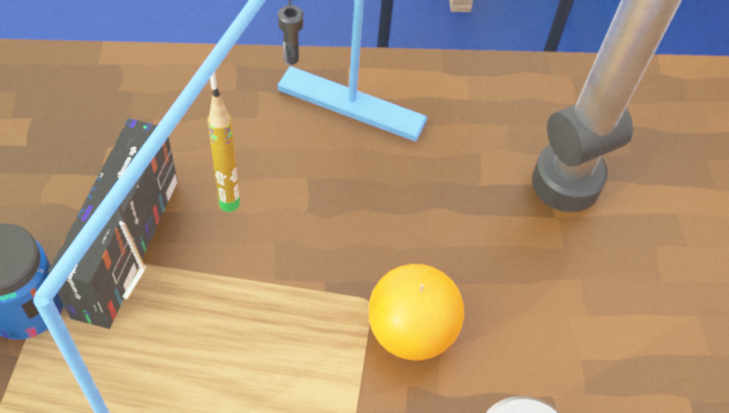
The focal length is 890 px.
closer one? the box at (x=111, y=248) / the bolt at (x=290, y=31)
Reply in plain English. the bolt
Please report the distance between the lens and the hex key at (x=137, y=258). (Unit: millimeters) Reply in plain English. About 551 mm.
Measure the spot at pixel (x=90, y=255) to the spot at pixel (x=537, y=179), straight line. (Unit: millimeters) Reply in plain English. Estimated: 432 mm.
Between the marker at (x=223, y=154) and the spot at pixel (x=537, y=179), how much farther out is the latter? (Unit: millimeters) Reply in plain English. Approximately 267 mm.
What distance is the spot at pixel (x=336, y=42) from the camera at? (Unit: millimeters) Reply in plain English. Looks like 2202 mm.
